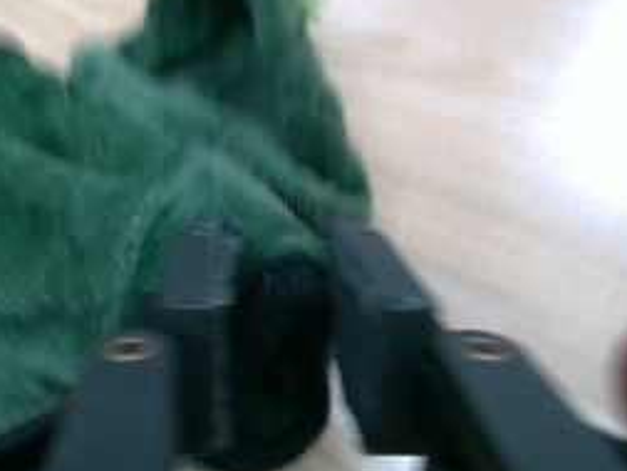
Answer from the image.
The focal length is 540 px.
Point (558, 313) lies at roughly 15.6 centimeters from the camera.
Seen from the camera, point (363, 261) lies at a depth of 8.4 centimeters.
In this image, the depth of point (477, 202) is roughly 17.7 centimeters.
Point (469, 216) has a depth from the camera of 17.4 centimeters.
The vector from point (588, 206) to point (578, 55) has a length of 6.9 centimeters.
